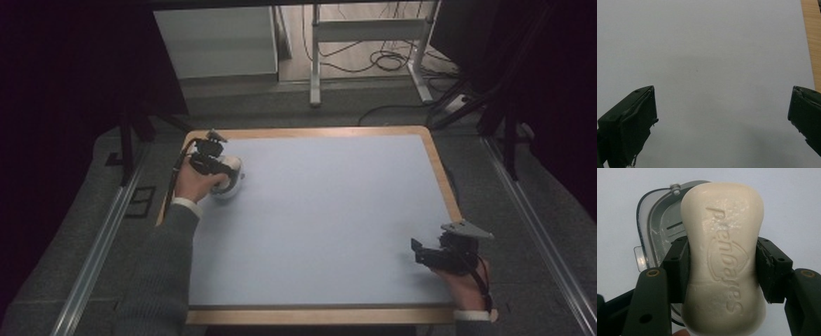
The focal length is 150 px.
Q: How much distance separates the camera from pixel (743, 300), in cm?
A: 7.6 cm
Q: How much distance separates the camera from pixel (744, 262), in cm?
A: 7.7 cm
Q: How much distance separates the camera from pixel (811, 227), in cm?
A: 18.4 cm
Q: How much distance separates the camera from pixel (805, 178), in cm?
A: 19.4 cm
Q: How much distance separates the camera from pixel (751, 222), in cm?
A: 7.6 cm
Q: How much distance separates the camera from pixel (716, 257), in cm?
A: 7.5 cm
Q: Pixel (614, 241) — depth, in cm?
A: 17.6 cm
